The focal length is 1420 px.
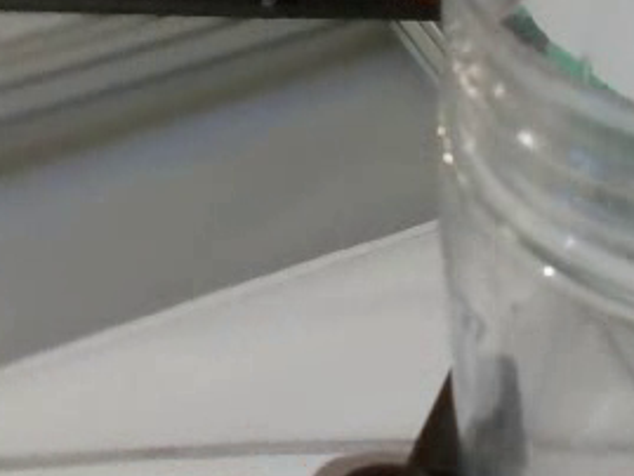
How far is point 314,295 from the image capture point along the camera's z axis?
0.925m

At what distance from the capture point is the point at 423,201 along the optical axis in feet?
3.222

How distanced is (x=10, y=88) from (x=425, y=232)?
344mm

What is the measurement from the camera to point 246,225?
992 mm

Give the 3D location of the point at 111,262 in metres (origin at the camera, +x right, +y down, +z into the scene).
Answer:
(-0.138, 0.016, 0.979)

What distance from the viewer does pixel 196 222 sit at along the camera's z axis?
3.286 ft

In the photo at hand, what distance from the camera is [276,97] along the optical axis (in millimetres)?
1116

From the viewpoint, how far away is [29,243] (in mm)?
1007

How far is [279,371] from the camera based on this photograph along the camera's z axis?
874mm

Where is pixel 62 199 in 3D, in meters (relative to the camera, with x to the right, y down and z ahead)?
(-0.182, -0.029, 1.043)

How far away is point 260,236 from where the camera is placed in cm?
98.1

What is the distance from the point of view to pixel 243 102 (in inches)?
43.95

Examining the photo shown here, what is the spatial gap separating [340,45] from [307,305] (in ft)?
1.012

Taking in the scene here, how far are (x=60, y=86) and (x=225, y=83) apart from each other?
125 millimetres

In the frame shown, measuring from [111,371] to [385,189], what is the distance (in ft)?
0.766

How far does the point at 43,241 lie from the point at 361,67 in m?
0.293

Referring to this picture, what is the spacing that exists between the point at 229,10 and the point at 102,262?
230 millimetres

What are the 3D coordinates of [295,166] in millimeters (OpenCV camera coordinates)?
(-16, -52, 1039)
